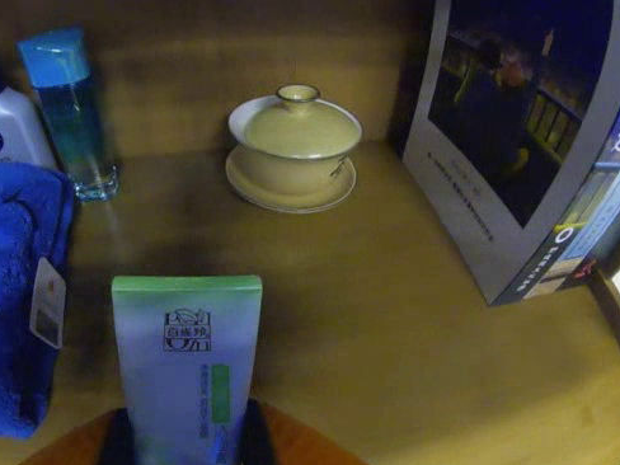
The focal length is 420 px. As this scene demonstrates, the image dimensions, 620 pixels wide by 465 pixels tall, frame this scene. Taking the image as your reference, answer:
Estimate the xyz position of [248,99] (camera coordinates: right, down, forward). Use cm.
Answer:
(-4.4, -12.3, 32.0)

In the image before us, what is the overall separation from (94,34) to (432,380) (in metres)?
0.336

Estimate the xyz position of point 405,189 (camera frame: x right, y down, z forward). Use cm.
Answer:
(8.1, -4.0, 33.7)

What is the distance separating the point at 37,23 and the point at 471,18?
11.55 inches

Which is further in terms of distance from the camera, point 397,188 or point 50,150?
point 397,188

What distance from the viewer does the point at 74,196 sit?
0.274 meters

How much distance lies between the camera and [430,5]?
28.6cm

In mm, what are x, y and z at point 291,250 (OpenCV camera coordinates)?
(-12, 14, 273)

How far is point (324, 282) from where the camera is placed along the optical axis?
0.257m

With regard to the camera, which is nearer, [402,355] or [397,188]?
[402,355]

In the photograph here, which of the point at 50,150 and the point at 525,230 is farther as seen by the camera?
the point at 50,150

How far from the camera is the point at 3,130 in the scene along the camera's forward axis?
0.217 meters

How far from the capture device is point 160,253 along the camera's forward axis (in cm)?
25.8

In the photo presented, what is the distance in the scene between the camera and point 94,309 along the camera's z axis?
0.218 m

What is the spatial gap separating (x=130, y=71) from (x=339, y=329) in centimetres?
25.3

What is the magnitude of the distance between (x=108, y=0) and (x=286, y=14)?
128 millimetres

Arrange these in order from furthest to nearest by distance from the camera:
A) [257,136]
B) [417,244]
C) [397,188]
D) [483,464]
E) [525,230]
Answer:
[397,188], [417,244], [257,136], [525,230], [483,464]

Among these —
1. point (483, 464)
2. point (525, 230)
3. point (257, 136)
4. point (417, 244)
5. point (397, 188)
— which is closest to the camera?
point (483, 464)

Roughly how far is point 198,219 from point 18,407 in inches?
7.40

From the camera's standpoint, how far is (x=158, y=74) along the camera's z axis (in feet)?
0.915

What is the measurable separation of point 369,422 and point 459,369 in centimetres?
6.6

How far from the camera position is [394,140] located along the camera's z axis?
1.286 ft

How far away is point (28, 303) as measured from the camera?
169 mm
